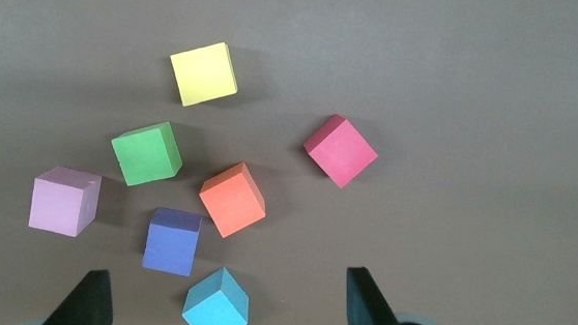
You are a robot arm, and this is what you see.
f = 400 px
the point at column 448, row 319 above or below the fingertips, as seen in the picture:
below
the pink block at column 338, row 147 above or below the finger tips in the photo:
above
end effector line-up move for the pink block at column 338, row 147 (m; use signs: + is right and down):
[+0.11, +0.00]
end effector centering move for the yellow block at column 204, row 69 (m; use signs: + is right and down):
[-0.05, -0.09]
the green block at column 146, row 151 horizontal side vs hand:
left
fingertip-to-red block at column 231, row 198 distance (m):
0.31
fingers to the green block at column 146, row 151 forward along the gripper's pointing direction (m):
0.31
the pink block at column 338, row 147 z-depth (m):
0.47
